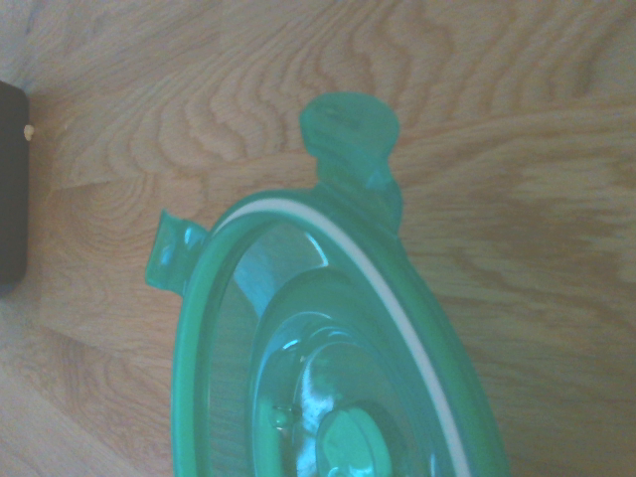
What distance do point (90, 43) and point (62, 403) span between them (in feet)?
0.804

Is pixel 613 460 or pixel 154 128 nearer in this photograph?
pixel 613 460

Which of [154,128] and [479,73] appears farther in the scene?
[154,128]

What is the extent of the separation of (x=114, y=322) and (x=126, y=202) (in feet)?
0.228

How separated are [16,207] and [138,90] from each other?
222mm

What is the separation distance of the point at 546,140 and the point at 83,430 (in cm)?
33.5

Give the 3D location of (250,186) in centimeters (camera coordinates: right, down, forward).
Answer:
(-2.8, -1.9, 24.8)

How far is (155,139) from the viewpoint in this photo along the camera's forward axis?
1.058ft

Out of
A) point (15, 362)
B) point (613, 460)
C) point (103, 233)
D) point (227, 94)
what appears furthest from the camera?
point (15, 362)

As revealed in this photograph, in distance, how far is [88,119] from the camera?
0.406 m

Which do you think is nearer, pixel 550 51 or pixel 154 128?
pixel 550 51

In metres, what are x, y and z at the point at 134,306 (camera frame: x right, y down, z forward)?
(-0.101, 0.040, 0.329)

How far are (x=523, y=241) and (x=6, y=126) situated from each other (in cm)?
48.1

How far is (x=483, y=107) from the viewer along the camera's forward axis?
0.528 ft

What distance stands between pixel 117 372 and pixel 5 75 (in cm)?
41.5

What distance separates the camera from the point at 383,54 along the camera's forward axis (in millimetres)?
192

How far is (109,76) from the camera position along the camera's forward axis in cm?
38.2

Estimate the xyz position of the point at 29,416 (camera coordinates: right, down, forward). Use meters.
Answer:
(-0.224, 0.142, 0.470)

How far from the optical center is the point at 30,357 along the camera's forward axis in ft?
1.567

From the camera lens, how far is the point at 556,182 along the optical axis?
0.471 ft

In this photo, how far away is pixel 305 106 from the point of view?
0.222m

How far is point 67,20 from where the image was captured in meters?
0.459

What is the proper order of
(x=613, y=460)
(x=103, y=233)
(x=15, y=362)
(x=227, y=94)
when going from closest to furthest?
(x=613, y=460), (x=227, y=94), (x=103, y=233), (x=15, y=362)
